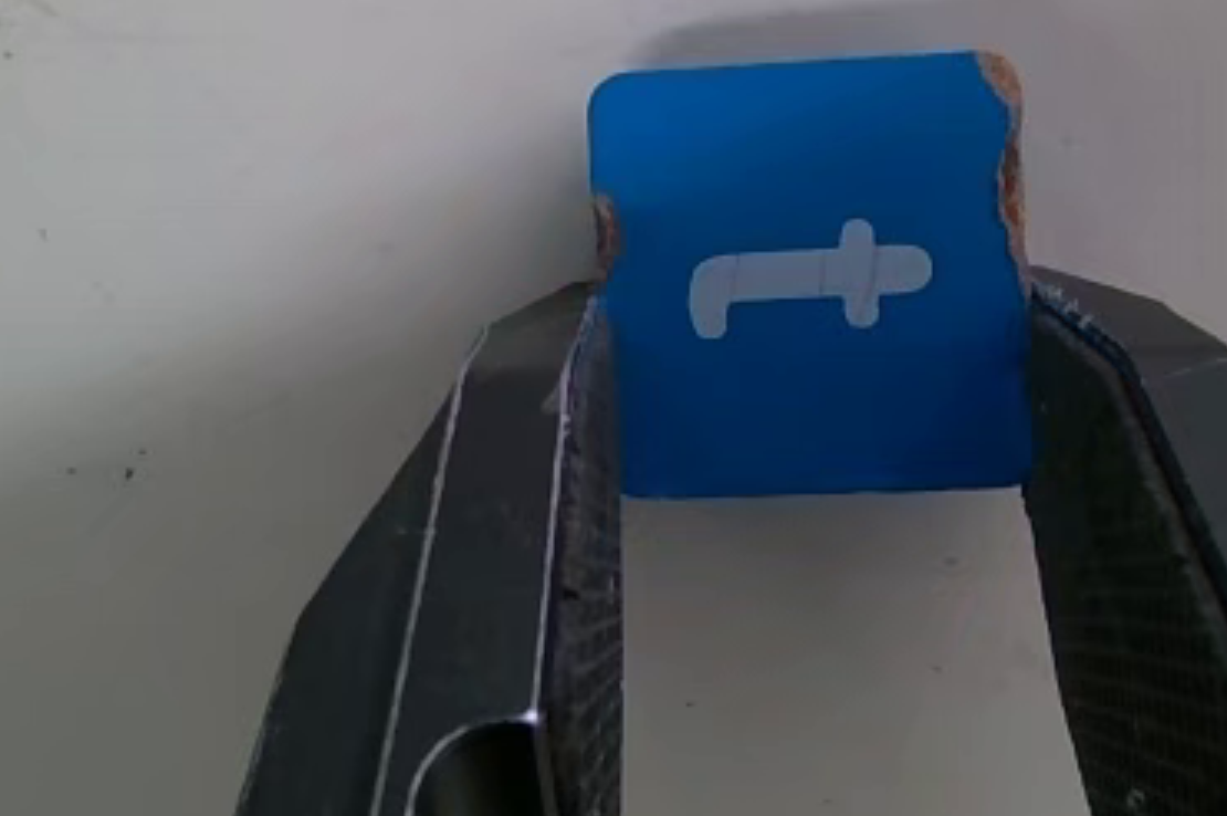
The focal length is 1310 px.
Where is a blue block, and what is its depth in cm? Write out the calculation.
Pixel: (814, 293)
Edges: (800, 63), (819, 491)
Size in pixels = √((819 - 800)² + (491 - 63)²) = 428 px
True size ≈ 3.0 cm
Distance = focal length · true size / size in pixels = 1310 · 3.0 / 428 = 9.2 cm
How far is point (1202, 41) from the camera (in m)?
0.10
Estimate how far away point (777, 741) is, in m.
0.09
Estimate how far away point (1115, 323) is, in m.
0.08
